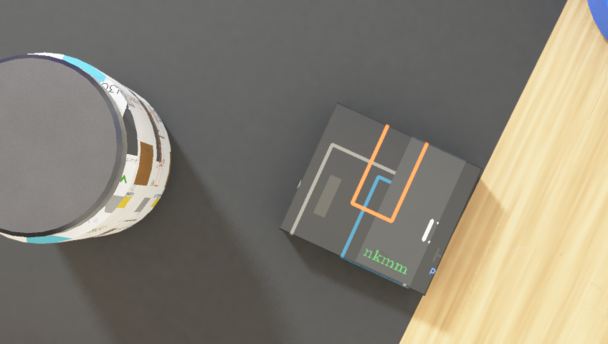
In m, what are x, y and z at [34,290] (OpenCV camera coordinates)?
(-0.154, 0.068, 0.530)

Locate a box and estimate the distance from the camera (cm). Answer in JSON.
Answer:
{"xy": [381, 198], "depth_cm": 50.1}

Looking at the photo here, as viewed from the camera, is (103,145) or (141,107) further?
(141,107)

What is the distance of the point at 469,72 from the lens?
531 millimetres

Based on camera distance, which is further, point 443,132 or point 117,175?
point 443,132

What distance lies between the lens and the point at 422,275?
49.9 centimetres

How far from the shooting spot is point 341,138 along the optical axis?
0.50m

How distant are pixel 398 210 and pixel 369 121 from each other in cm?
5.0

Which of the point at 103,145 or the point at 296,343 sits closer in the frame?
the point at 103,145

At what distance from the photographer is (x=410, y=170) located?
50.1 cm

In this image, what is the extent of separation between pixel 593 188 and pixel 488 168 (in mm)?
60

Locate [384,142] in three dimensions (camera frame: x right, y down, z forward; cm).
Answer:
(4.3, -1.6, 50.2)

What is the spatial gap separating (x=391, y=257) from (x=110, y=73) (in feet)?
0.63

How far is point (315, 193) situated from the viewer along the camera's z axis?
501 millimetres

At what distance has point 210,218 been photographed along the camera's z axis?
530mm

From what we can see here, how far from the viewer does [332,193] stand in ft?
1.64

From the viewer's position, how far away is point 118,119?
41.0cm

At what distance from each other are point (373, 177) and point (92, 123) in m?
0.16
